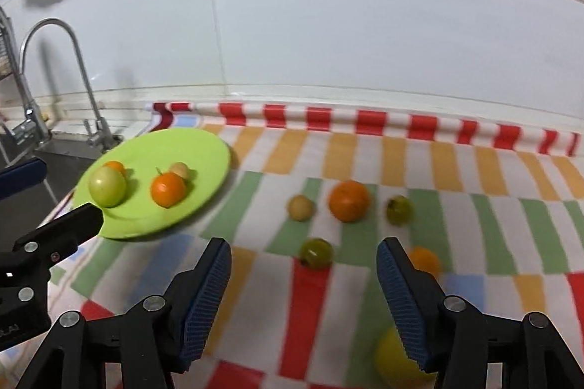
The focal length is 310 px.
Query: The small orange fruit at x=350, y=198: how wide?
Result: 1.5 inches, roughly.
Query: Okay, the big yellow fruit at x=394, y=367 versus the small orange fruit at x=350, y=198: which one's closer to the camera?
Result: I'd say the big yellow fruit.
